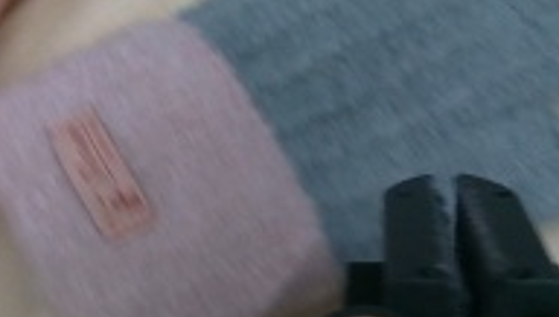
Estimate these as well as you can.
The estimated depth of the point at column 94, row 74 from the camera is 14.5 cm.
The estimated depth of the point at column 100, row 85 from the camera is 14.4 cm.
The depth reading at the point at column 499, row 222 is 8.5 cm.
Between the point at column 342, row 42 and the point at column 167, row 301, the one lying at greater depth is the point at column 342, row 42.
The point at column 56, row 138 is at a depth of 13.9 cm.
